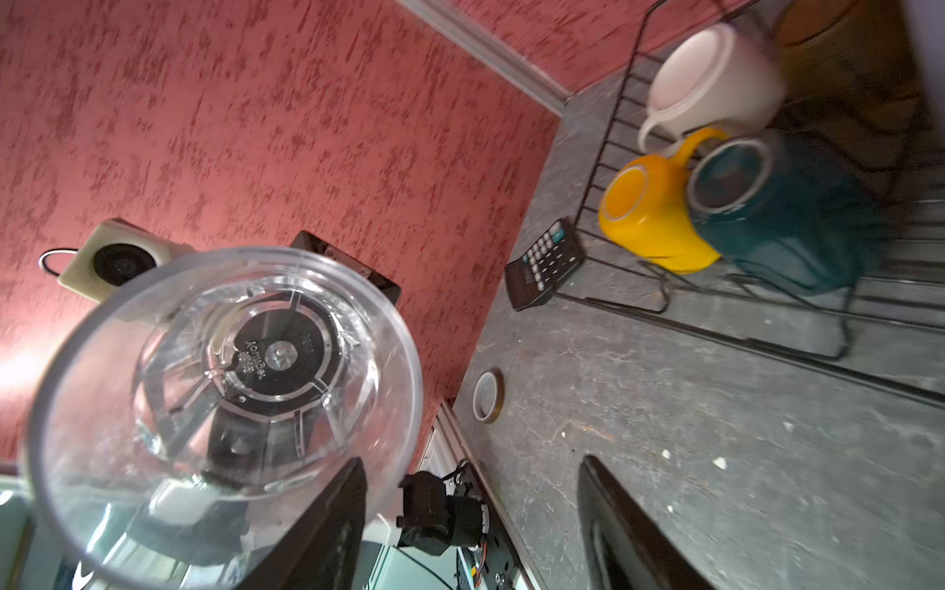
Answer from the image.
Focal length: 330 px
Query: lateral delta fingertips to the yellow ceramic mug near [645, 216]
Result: 15.8 cm to the right
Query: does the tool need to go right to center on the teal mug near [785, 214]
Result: yes
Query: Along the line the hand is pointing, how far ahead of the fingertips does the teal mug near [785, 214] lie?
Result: around 13.1 cm
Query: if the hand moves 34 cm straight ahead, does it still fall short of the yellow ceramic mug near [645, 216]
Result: no
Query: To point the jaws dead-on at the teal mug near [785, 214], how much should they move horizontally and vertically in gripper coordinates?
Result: 19.2 cm to the right; 3.5 cm up
